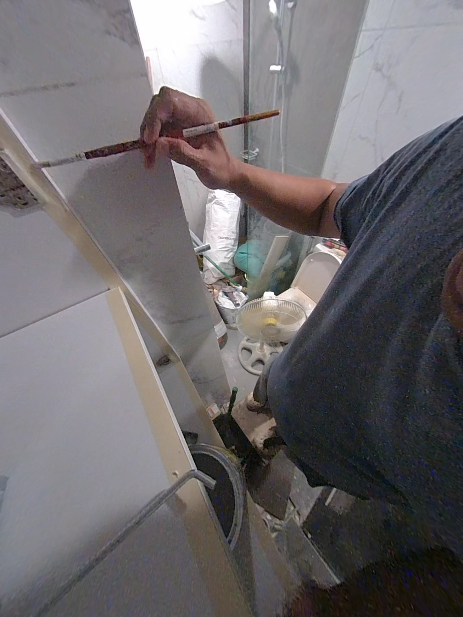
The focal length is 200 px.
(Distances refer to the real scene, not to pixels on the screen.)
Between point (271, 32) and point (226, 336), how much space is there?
6.579 ft

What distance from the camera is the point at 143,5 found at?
1098 mm

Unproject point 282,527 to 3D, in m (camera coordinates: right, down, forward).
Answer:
(0.298, 1.283, 1.164)

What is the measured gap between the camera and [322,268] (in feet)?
4.921

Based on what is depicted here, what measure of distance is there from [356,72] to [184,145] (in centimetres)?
136.8

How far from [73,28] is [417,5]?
4.389 ft

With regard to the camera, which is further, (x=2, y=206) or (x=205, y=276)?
(x=205, y=276)

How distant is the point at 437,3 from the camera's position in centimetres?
71.9

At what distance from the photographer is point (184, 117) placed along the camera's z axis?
22.8 centimetres

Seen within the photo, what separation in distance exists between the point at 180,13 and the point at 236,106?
23.07 inches

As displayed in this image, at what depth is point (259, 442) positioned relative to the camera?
115.1cm

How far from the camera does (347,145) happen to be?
43.86 inches

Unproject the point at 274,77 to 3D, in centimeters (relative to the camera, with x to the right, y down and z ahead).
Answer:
(25.9, -138.2, 118.6)

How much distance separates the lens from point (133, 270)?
1.335 ft

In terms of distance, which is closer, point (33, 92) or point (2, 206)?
point (33, 92)

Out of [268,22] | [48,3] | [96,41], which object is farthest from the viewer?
[268,22]

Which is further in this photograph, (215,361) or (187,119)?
(215,361)

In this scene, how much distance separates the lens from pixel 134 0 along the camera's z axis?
1.075 meters

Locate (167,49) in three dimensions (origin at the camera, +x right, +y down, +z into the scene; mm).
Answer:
(-400, -1613, 1235)

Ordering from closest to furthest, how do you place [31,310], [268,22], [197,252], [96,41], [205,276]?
[96,41] < [31,310] < [197,252] < [268,22] < [205,276]

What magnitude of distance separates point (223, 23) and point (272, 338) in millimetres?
1904

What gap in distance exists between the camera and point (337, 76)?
43.39 inches

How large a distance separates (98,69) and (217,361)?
170.8 centimetres
